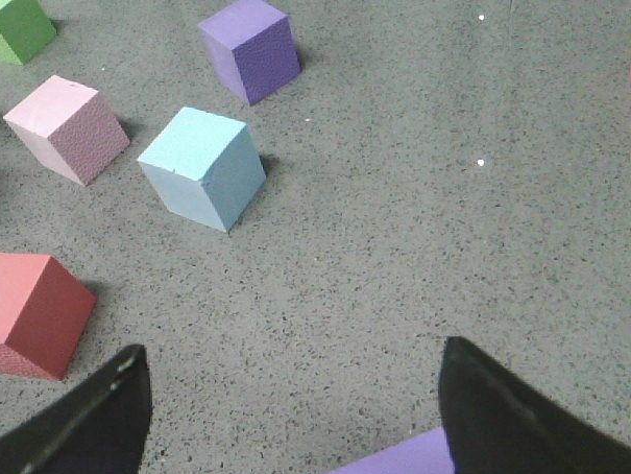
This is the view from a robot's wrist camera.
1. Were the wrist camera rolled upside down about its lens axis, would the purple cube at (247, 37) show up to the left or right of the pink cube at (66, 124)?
left
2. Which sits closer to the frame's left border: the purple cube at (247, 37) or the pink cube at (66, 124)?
the pink cube
